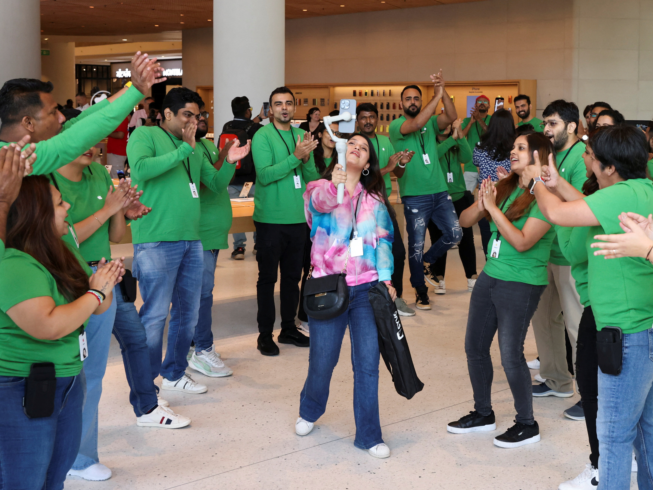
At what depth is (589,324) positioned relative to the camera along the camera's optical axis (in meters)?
2.66

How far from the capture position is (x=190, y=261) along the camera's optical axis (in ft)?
12.0

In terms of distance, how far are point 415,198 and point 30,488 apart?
4.36 meters

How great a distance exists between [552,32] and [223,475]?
36.4 feet

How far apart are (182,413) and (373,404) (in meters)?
1.11

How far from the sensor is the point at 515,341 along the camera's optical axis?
122 inches

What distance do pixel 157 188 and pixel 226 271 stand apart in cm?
360

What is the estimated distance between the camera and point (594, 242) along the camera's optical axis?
2.30m

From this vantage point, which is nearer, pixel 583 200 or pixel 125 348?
pixel 583 200

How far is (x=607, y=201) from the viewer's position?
2256mm

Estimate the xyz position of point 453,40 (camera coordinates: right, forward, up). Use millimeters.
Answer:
(2458, 12995, 3959)

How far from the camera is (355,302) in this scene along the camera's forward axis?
3061 millimetres

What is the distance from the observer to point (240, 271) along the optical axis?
712 cm

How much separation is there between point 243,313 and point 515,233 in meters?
3.05

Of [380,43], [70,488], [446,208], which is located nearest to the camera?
[70,488]

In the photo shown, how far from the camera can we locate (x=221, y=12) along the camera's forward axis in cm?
704

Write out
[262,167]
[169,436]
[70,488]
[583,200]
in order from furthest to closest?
[262,167], [169,436], [70,488], [583,200]

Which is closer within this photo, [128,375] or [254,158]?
[128,375]

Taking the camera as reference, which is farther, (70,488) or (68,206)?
(70,488)

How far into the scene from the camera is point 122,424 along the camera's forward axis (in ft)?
11.3

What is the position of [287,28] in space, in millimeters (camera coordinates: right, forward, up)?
(-892, 15293, 4928)

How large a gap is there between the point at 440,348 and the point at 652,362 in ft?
8.03

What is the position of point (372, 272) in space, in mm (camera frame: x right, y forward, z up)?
(209, 3069, -124)
